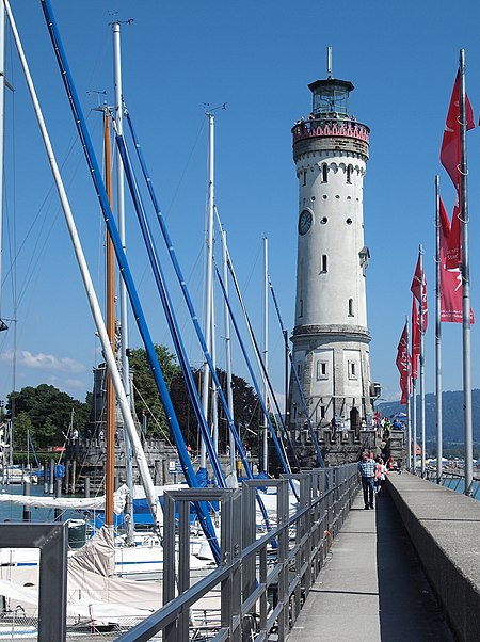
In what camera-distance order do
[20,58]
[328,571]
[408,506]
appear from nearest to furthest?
[328,571], [408,506], [20,58]

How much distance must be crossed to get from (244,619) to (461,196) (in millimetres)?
20001

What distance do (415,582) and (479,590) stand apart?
859 cm

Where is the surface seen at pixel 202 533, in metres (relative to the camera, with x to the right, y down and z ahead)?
(-0.67, 3.75, 19.11)

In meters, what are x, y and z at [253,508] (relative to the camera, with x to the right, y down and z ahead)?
(0.12, 1.64, 9.47)

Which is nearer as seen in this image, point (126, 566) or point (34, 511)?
point (126, 566)

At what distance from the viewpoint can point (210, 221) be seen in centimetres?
4775

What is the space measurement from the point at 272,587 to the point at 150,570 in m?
10.3

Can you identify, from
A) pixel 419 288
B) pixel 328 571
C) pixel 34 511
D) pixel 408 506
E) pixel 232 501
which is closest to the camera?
pixel 232 501

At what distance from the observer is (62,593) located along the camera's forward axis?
3.61 meters

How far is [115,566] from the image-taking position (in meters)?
22.0

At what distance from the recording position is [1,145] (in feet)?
70.5

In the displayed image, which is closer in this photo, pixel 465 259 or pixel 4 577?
pixel 4 577

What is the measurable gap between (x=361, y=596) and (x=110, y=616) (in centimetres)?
361

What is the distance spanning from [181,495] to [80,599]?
11.6 meters

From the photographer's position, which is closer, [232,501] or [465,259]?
[232,501]

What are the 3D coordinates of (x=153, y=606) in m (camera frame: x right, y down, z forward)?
(-1.38, 4.52, 17.17)

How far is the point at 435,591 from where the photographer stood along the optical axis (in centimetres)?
1355

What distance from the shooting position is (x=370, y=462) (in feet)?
111

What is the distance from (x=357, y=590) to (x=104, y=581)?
505 centimetres

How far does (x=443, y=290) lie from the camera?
31.9 m

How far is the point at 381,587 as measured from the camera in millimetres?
15586

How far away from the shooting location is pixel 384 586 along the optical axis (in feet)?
51.6
